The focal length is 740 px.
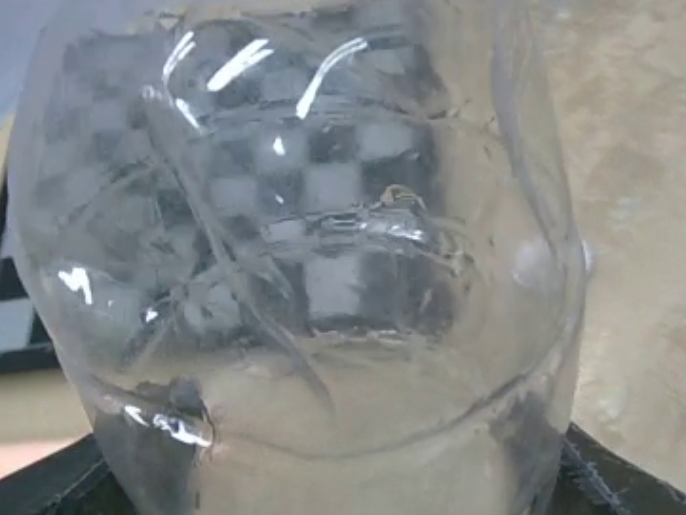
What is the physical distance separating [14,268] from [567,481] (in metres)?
0.48

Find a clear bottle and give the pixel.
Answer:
(316,295)

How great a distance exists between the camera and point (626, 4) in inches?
20.60

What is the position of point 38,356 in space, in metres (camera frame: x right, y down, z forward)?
(-0.186, 0.061, 0.465)

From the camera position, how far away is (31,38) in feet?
2.14

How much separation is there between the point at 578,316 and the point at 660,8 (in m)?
0.25

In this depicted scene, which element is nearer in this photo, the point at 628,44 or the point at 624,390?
the point at 624,390

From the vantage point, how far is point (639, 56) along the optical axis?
495mm

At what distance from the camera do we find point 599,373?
390 mm

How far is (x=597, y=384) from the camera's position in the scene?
15.23 inches

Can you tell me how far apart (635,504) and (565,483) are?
0.01 metres

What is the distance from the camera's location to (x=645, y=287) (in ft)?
1.34

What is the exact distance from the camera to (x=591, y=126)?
0.47 metres

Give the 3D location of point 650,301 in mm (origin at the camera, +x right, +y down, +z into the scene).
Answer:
(173, 24, 404)

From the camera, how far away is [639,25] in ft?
1.67

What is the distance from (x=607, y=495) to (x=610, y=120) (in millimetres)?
427
